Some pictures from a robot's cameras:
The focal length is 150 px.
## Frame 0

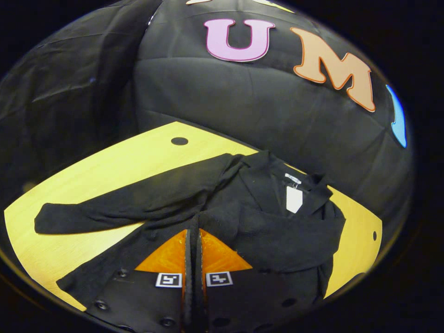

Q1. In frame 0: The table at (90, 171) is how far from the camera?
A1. 25.2 cm

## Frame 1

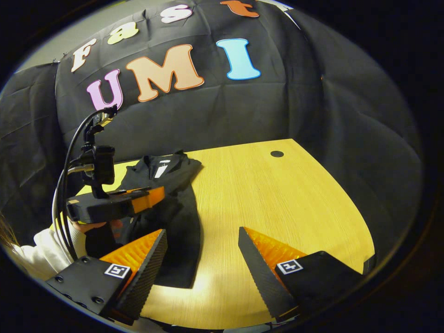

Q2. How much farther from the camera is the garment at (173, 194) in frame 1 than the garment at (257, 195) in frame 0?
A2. 13.6 cm

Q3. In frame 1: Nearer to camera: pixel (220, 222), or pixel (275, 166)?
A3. pixel (220, 222)

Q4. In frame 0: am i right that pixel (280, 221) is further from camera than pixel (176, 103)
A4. nope

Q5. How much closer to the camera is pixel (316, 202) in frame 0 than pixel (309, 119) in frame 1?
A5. 41.9 cm

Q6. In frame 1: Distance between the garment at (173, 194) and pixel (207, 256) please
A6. 24.4 cm

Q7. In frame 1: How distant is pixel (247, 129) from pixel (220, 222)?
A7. 57.8 cm

